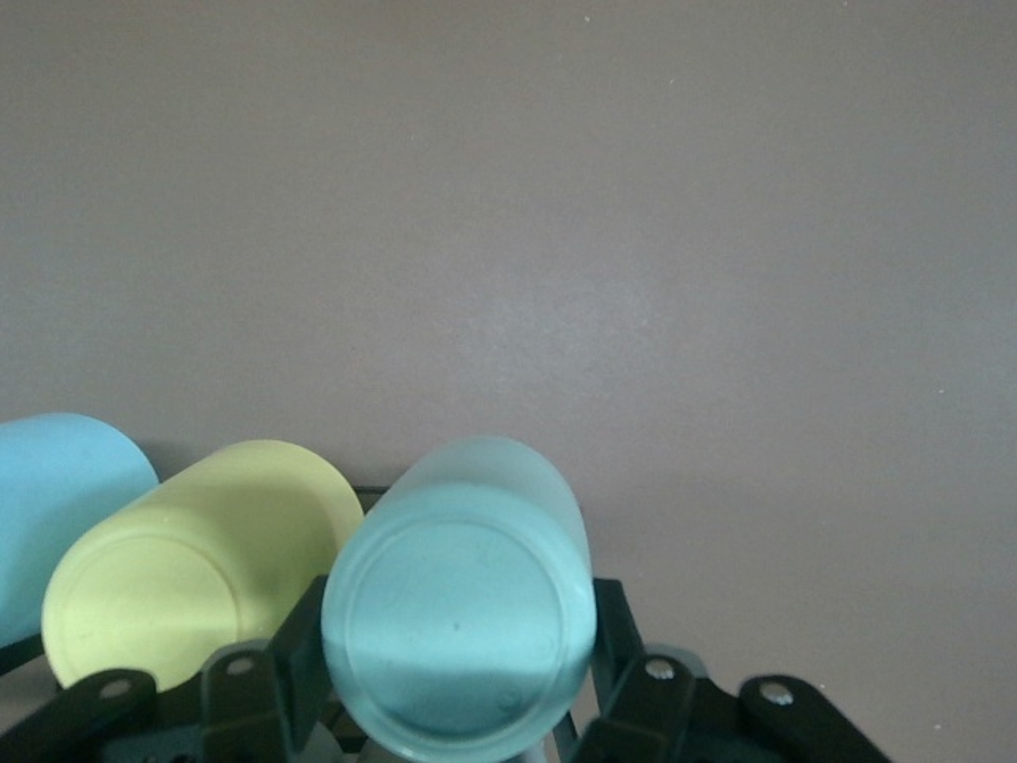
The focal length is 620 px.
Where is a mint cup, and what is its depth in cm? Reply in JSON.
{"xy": [463, 612], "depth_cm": 12.2}
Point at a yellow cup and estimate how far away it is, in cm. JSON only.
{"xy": [199, 563], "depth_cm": 15.3}
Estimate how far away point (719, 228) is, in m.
0.338
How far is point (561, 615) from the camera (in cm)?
12.2
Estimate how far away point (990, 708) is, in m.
0.336
